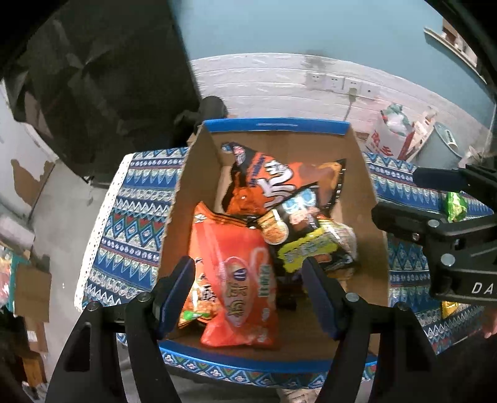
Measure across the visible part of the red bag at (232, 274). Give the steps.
Actual size ≈ 6.8 cm
Edges: (206, 276), (273, 272)
Apparent size = sqrt((273 - 206)^2 + (276 - 272)^2) = 67 px
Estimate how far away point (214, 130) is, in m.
0.28
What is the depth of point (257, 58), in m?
0.60
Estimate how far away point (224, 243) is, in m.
0.18
